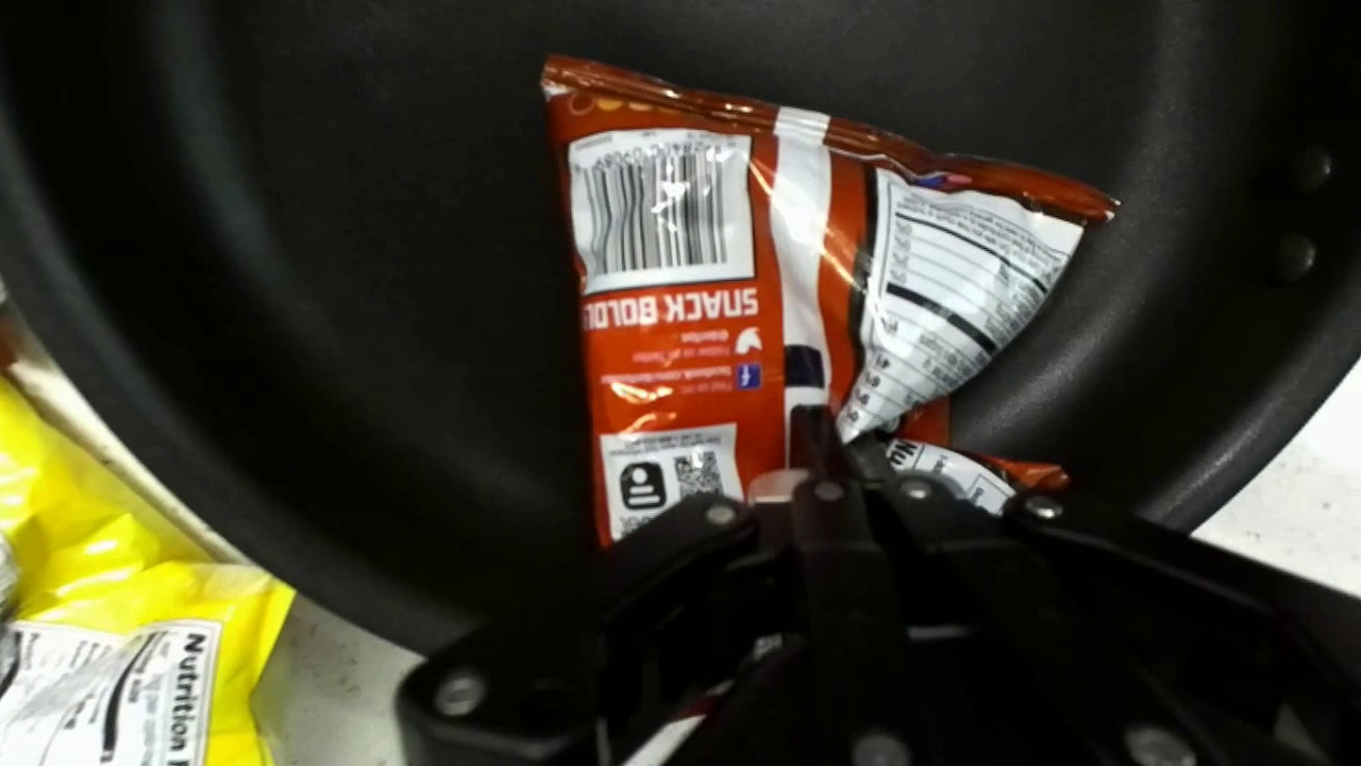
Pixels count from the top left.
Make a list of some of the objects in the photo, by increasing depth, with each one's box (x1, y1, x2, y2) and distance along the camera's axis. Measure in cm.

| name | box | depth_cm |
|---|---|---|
| yellow chip bag | [0, 380, 292, 766] | 17.1 |
| black frying pan | [0, 0, 1361, 649] | 18.4 |

